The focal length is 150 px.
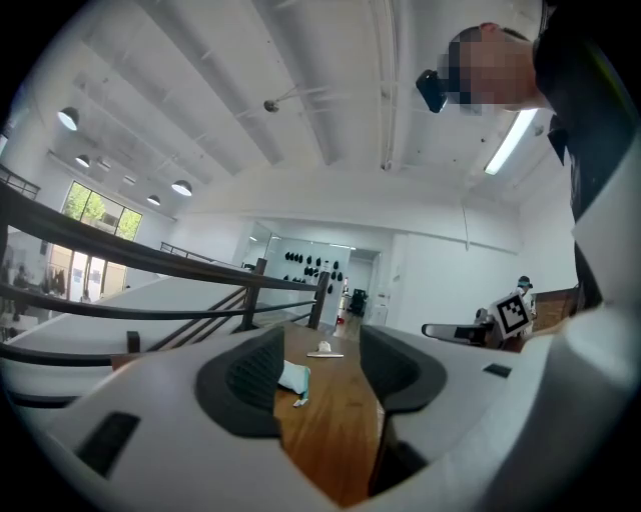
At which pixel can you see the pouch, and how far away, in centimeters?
(294, 377), 37.1 centimeters

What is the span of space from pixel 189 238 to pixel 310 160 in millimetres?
4460

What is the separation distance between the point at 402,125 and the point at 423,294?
2.466 meters

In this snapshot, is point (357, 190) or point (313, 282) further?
point (313, 282)

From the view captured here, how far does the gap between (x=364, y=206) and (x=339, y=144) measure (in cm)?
135.8

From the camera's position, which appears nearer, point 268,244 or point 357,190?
point 357,190

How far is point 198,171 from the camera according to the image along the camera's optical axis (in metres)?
3.582

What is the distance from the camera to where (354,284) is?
636.3 centimetres

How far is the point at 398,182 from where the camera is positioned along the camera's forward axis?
2427 mm

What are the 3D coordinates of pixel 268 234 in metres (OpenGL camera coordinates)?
(-1.703, 0.642, -4.753)

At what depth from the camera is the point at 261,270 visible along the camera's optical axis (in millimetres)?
2819

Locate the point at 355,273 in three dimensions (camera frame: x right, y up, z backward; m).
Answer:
(1.486, -0.854, -6.464)

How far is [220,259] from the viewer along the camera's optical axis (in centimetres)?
336.1

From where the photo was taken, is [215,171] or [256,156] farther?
[215,171]

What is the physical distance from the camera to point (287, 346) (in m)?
0.635

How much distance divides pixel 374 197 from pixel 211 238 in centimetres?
417.3

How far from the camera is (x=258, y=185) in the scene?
3.373 metres

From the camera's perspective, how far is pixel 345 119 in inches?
77.93
